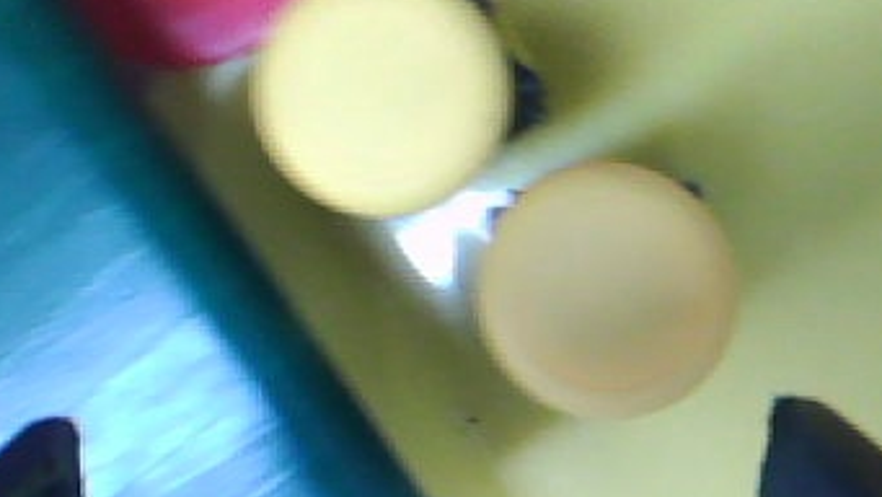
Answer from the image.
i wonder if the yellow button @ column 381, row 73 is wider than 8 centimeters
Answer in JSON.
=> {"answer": false}
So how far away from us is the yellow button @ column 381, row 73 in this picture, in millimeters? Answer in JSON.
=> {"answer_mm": 194}
